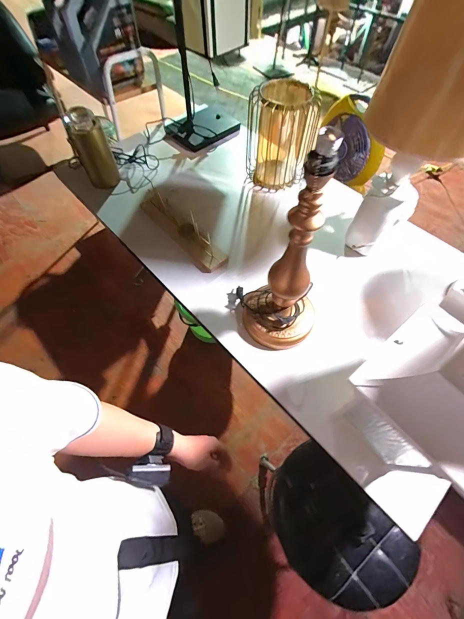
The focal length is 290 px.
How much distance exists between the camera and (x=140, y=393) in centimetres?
151.0

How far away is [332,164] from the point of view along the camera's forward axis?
371 mm

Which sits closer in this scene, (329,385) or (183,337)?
(329,385)

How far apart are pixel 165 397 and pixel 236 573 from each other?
0.766 m

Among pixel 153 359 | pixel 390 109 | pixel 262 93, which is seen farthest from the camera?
pixel 153 359

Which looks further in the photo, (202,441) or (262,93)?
(262,93)

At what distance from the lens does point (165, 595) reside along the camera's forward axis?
0.429 meters

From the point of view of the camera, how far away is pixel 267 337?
0.689m

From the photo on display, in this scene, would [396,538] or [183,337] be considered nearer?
[396,538]

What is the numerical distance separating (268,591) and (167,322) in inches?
51.35

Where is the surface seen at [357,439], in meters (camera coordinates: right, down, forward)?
(0.256, 0.267, 0.585)

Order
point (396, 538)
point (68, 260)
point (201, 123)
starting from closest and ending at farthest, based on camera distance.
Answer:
point (396, 538) → point (201, 123) → point (68, 260)

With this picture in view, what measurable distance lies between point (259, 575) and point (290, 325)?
111.2cm

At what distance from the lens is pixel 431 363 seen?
37.0 centimetres

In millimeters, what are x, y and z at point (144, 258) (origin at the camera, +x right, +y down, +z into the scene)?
(-250, -146, 813)

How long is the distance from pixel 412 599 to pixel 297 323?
134.1 cm

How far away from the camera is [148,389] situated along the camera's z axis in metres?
1.512

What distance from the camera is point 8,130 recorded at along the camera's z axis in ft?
5.981

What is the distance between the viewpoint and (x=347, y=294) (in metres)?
0.787

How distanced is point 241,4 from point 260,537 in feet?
6.419

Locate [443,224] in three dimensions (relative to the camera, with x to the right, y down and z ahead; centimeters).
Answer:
(162.7, -65.7, 220.2)

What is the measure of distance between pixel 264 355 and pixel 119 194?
734 mm

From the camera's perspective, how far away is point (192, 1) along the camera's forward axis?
891 mm
